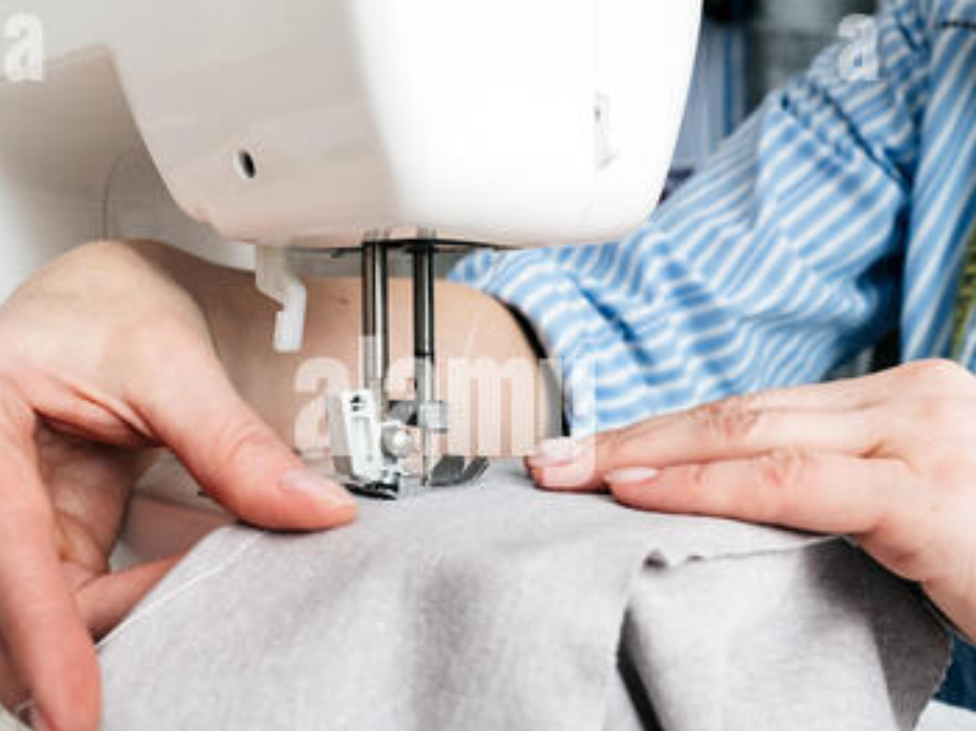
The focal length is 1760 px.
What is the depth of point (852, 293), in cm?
61.6
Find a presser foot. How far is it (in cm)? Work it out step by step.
Pixel: (390, 448)
Endpoints: (329, 423), (476, 479)
Size in pixels = √((476 - 329)² + (479 - 423)²) = 157 px
Physical size ≈ 3.4 cm
Depth = focal length × physical size / size in pixels = 1760 × 3.4 / 157 = 38.1 cm
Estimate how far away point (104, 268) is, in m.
0.423
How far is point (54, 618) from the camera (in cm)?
33.1
